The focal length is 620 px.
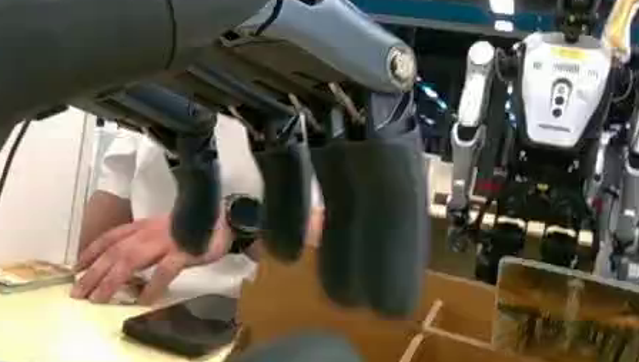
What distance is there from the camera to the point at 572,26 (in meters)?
2.029

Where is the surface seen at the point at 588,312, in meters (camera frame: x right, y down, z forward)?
(0.094, 0.046, 0.209)

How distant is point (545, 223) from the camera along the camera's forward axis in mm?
2115

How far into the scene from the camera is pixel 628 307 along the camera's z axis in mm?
200

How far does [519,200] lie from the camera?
6.783 ft

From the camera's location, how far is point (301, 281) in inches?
11.90

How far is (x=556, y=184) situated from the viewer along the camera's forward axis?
6.743 feet

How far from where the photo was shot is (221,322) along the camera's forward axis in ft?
1.848

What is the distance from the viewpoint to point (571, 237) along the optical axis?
207.3 centimetres

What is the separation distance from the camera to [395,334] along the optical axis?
0.295 meters
